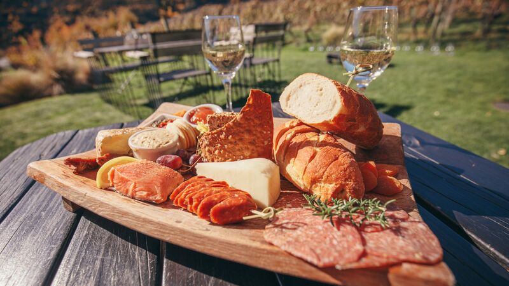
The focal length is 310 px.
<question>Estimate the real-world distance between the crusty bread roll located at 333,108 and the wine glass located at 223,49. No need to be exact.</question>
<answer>Approximately 23cm.</answer>
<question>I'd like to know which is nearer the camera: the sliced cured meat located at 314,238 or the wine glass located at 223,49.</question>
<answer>The sliced cured meat.</answer>
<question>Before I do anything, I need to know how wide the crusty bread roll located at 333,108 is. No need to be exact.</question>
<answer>Approximately 6cm.</answer>
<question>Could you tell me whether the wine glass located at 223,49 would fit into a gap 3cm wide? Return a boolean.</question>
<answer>False</answer>
